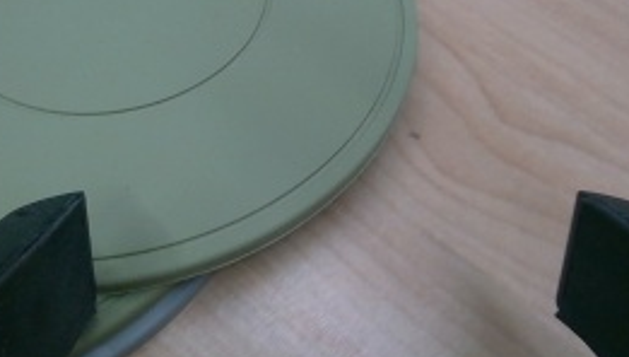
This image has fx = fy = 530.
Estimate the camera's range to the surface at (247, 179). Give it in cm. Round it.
It's about 10 cm away.

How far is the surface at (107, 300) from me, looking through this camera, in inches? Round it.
Somewhere near 4 in.

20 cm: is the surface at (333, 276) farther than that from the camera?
no

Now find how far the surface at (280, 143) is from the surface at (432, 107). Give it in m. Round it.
Around 0.06 m, point to point.

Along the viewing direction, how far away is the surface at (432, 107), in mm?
It's roughly 143 mm from the lens.

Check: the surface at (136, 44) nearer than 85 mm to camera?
no

